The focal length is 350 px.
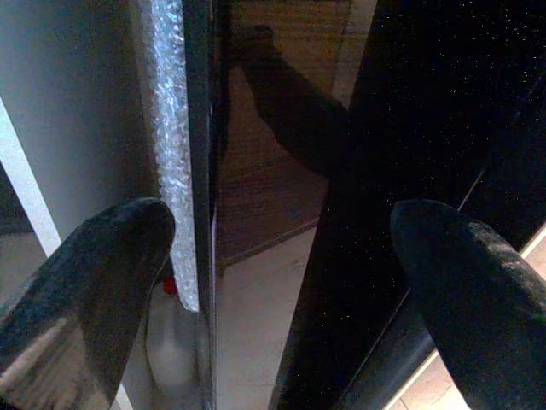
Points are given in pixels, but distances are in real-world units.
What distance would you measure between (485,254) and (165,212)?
3.06 inches

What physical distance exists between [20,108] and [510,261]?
319 mm

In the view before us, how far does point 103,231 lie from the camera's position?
0.230ft

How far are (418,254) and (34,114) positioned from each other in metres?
0.313

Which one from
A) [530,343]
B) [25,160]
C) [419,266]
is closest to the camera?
[530,343]

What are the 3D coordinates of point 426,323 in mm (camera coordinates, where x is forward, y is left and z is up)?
(83, -37, -30)

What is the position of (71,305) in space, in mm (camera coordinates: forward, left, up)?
(56, 33, -17)

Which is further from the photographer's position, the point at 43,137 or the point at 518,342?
the point at 43,137

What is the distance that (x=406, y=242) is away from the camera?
9.1 centimetres

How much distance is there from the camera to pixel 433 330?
0.262ft

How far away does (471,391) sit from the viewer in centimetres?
6.7

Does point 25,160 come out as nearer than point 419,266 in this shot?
No

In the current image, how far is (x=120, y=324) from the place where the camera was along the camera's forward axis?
2.65 inches

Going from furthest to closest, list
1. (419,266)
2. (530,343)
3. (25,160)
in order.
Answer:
(25,160), (419,266), (530,343)

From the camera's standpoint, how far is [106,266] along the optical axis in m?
0.065

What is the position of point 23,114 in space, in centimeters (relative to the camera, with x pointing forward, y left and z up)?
(26.5, 19.2, 6.6)

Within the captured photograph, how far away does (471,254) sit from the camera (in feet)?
0.227

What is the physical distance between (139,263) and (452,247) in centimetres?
6.9

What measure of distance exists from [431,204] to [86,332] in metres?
0.081

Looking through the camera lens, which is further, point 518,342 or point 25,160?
point 25,160

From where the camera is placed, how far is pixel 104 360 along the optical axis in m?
0.062

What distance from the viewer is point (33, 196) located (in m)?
0.285

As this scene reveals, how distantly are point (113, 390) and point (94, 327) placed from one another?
0.052 feet
